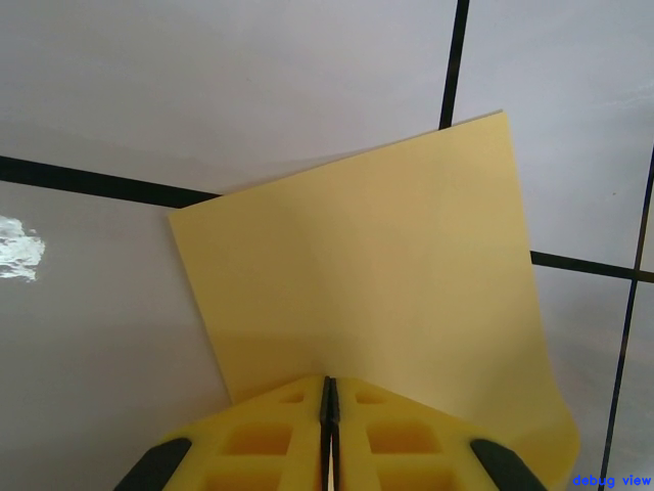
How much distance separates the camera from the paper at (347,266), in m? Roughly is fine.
0.09 m
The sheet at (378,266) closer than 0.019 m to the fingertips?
No
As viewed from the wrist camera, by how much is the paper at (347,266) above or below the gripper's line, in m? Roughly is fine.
0.03 m up
